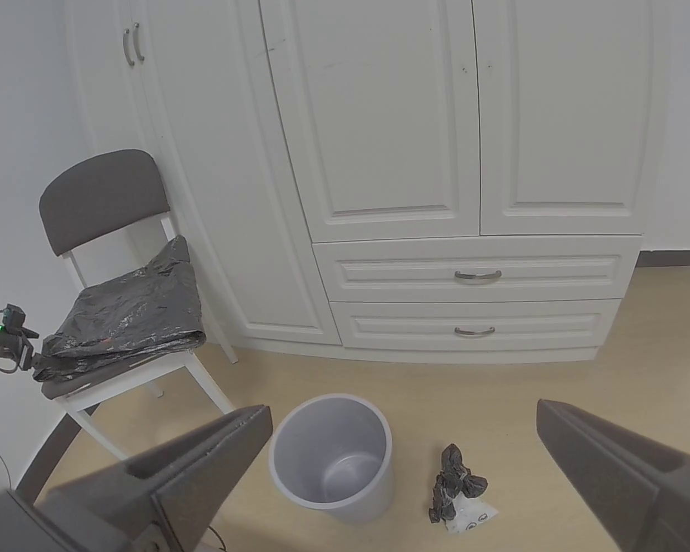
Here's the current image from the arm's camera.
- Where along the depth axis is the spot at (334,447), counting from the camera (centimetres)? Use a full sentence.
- The spot at (334,447) appears at a camera distance of 64.2 cm.
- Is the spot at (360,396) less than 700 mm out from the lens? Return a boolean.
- False
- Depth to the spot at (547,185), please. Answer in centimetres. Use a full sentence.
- Measured from the camera, the spot at (547,185) is 46.3 cm away.
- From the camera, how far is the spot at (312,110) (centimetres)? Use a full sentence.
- The range from the camera to the spot at (312,110) is 53.1 cm.
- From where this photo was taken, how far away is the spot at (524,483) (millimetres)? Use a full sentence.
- In this image, the depth of the spot at (524,483) is roughly 484 mm.
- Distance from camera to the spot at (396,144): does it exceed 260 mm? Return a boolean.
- True
